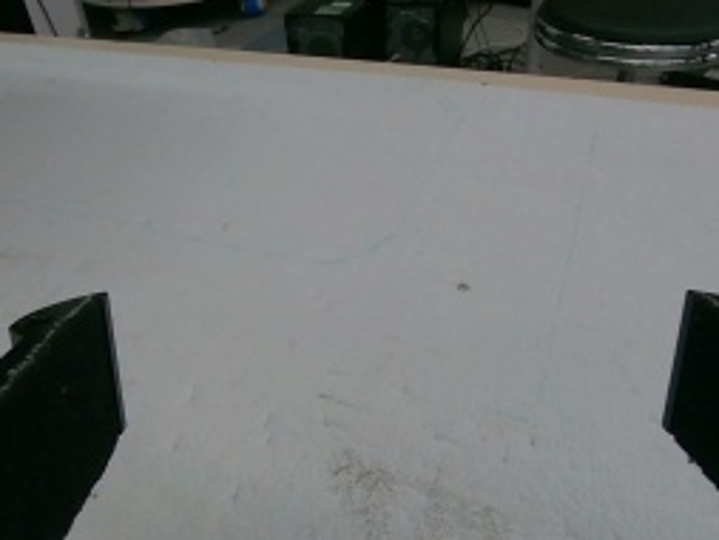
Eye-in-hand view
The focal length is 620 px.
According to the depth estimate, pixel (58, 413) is 2.9 in from the camera.
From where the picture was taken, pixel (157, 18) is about 97.0 in away.
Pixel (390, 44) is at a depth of 65.7 in.
